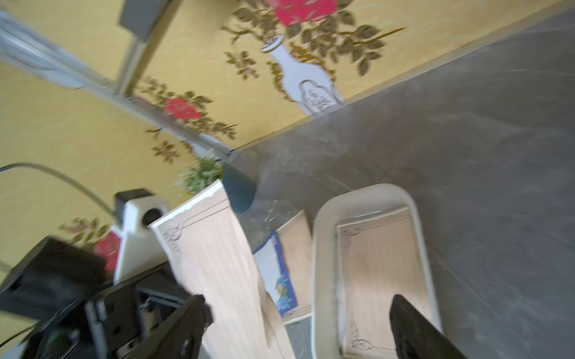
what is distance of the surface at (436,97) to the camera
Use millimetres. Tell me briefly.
The camera sees the surface at (436,97) at a depth of 382 millimetres.
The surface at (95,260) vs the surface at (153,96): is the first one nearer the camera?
Yes
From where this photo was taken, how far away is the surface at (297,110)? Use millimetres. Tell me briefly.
The camera sees the surface at (297,110) at a depth of 636 millimetres.
